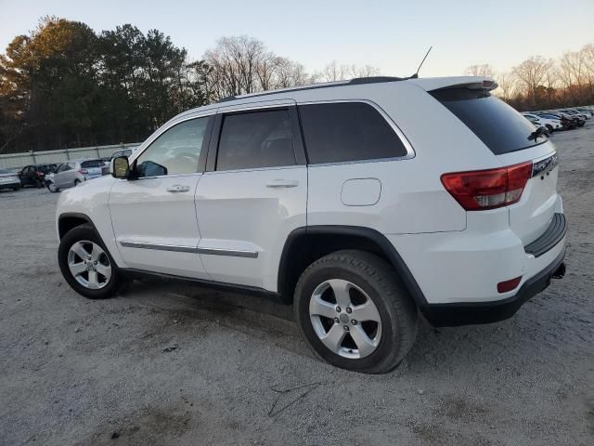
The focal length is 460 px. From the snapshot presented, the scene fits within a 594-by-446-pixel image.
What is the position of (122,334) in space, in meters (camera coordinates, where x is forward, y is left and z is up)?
(3.97, 1.52, -0.97)

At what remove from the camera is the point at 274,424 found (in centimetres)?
264

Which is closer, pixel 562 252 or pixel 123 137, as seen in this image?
pixel 562 252

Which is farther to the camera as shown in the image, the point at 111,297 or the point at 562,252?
the point at 111,297

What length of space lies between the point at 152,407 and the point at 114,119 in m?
52.2

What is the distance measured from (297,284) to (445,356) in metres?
1.17

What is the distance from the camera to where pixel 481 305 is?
8.52ft

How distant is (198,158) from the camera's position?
147 inches

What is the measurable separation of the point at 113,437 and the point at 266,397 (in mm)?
914

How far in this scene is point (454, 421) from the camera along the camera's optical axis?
2.55 m

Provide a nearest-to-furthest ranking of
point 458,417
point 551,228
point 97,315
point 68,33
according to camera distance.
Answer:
point 458,417
point 551,228
point 97,315
point 68,33

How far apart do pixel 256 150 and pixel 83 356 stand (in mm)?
2127

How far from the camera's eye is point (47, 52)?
46.5 meters

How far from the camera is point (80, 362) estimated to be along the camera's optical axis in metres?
3.53

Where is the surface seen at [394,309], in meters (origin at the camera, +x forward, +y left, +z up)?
(2.79, -0.60, -0.53)

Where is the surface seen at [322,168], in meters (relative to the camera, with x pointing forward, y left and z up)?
(2.99, -0.17, 0.35)

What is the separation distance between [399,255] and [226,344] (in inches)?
66.0

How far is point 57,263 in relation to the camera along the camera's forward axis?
6586 mm

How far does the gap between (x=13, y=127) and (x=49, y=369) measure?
50.1 meters

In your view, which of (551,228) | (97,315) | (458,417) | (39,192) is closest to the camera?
(458,417)

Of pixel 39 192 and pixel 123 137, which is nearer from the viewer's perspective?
pixel 39 192

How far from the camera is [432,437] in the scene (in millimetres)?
2447

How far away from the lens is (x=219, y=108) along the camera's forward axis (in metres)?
3.72
